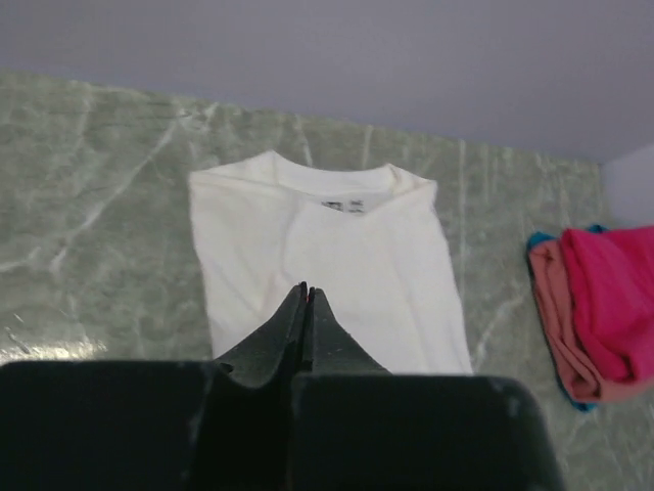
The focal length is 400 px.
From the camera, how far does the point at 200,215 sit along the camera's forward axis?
34.6 centimetres

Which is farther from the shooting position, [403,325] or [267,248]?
[403,325]

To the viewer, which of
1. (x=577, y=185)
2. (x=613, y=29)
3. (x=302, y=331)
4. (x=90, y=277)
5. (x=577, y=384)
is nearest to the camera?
(x=302, y=331)

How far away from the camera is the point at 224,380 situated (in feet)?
0.132

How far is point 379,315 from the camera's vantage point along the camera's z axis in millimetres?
399

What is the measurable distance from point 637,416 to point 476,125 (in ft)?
1.558

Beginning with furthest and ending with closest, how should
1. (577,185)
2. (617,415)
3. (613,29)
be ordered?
1. (577,185)
2. (617,415)
3. (613,29)

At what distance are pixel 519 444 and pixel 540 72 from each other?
0.478 m

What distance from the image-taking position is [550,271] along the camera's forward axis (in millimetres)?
505

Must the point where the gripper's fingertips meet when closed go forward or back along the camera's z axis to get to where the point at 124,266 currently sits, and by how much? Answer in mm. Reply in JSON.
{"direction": "forward", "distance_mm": 162}

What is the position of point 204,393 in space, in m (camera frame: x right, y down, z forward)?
(-0.011, 0.013, 0.035)

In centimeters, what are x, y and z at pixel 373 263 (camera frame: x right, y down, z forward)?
(4.9, 1.6, 41.0)

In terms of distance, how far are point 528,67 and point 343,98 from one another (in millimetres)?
189

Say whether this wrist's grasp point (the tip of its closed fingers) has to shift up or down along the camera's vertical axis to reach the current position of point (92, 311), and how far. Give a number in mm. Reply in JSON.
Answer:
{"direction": "down", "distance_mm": 29}

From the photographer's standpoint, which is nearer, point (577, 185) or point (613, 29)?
point (613, 29)

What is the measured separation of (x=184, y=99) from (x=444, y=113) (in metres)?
0.287

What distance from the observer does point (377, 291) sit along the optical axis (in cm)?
40.5

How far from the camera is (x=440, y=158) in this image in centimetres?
50.6

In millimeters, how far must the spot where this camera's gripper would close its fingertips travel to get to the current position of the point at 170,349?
209

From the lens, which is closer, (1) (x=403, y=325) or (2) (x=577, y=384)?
(1) (x=403, y=325)

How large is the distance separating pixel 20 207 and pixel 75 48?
0.414 ft

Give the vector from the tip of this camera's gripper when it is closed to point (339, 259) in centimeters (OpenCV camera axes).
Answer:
(2.0, -0.7, 24.5)

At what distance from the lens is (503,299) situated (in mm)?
497

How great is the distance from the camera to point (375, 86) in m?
0.400

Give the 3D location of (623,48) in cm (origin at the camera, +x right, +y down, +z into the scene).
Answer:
(29.5, -19.7, 39.1)

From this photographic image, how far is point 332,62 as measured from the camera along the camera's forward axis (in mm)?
357

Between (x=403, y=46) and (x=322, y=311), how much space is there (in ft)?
1.016
